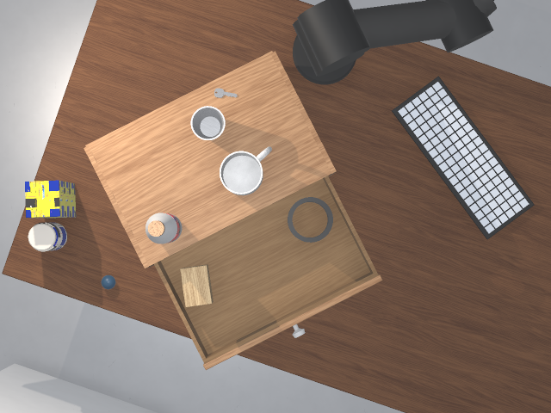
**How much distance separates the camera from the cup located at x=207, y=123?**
2.4 metres.

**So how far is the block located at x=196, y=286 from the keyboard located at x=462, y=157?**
0.7 metres.

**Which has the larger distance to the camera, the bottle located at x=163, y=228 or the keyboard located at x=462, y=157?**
The keyboard.

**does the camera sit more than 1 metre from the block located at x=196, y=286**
Yes.

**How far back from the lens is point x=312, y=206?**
2.5 metres.

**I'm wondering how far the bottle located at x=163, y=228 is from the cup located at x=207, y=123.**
0.3 metres.

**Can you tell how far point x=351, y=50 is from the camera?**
2.3 metres.

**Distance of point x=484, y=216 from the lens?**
2.6 metres.

